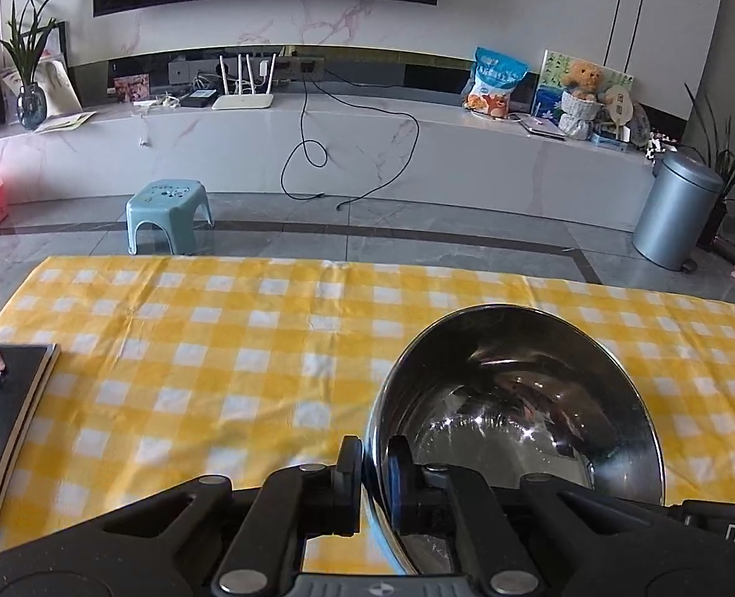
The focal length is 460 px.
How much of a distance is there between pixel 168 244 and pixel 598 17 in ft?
5.575

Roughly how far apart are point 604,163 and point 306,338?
1.485 m

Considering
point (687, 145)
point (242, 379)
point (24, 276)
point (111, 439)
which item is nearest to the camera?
point (111, 439)

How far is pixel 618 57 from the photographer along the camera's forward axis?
1447mm

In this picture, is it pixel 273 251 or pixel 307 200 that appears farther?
pixel 307 200

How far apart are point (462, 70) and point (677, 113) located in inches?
38.64

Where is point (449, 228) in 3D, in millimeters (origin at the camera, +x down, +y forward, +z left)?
(-230, 1484, -267)

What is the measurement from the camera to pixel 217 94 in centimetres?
149.0

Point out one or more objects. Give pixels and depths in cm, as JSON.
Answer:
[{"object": "shiny steel bowl", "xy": [520, 402], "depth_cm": 19.4}, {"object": "yellow checked tablecloth", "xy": [230, 359], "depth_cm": 42.1}, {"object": "grey bin", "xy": [678, 210], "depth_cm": 135.6}, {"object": "blue stool", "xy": [168, 213], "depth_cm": 115.6}]

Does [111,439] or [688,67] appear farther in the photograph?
[688,67]

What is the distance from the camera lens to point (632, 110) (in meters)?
1.513

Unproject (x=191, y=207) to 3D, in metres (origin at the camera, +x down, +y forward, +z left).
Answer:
(-0.263, 1.220, 0.492)

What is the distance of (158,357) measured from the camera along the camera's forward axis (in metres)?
0.411

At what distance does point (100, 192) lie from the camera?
1497 mm

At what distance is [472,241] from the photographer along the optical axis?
1.443 meters

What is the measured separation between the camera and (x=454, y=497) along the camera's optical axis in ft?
0.287

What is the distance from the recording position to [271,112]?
1.384 meters

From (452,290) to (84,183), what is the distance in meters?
1.555
